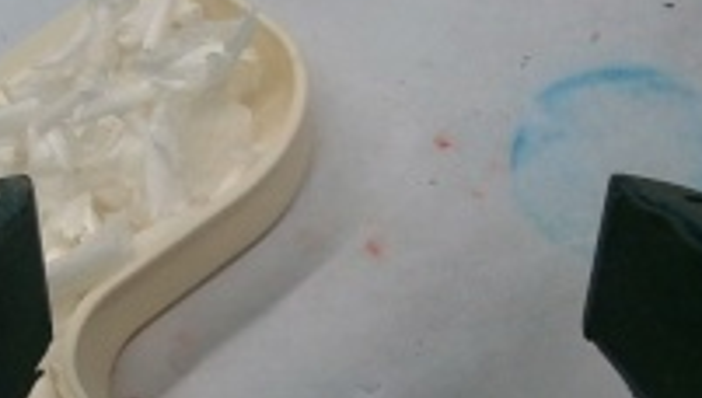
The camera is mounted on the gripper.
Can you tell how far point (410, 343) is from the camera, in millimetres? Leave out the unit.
138

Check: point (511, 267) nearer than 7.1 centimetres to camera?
nope

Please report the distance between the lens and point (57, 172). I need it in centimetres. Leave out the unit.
14.5

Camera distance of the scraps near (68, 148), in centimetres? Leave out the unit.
14.6

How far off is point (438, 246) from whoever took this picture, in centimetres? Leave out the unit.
15.0

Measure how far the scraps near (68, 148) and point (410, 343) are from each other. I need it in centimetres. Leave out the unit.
7.6

